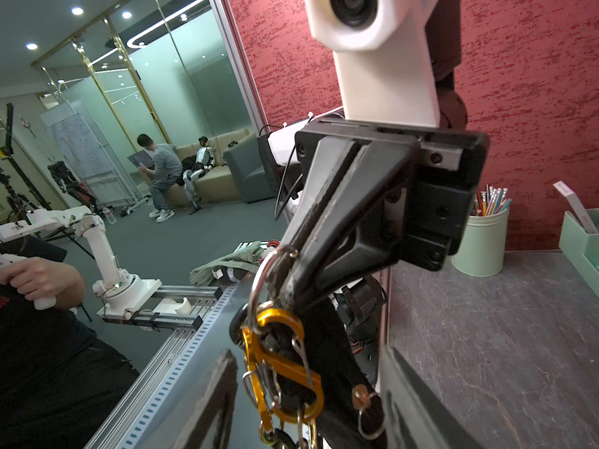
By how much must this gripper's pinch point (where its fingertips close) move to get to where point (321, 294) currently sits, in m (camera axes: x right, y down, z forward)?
(0.007, -0.021, 0.011)

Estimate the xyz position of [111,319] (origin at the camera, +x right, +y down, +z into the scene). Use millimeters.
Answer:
(-619, 292, 846)

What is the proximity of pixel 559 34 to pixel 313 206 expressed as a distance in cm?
65.1

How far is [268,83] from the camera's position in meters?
0.655

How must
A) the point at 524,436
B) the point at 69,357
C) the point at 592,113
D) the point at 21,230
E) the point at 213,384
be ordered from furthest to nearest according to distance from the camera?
1. the point at 69,357
2. the point at 21,230
3. the point at 592,113
4. the point at 524,436
5. the point at 213,384

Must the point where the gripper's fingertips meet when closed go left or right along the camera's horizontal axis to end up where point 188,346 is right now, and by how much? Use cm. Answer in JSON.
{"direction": "left", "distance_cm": 29.8}

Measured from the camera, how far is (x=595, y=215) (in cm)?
52.0

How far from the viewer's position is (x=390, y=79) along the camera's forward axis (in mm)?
118

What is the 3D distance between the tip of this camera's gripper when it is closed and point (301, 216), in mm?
54

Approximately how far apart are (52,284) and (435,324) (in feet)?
2.977

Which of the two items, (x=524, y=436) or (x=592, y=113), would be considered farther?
(x=592, y=113)

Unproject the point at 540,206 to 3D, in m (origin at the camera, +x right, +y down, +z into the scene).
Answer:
(0.579, -0.040, 0.594)

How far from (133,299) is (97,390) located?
0.238 meters

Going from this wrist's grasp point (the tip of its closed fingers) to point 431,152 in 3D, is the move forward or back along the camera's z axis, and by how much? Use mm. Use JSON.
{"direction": "forward", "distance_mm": 24}

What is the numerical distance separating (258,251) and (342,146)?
766mm

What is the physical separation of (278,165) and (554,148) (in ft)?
1.939

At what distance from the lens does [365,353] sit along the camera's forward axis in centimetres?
51.7

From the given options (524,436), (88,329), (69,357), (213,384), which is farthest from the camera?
(88,329)

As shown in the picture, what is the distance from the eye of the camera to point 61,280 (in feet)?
2.172

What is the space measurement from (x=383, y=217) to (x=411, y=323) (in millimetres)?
503

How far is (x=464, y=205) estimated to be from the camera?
0.117 m

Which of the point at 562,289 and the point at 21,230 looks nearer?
the point at 562,289

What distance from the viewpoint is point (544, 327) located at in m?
0.458

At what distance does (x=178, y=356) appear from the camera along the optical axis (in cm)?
66.6

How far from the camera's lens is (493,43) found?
47.4cm

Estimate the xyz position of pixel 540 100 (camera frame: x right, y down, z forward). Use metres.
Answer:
(0.486, -0.234, 0.494)

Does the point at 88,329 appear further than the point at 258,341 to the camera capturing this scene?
Yes
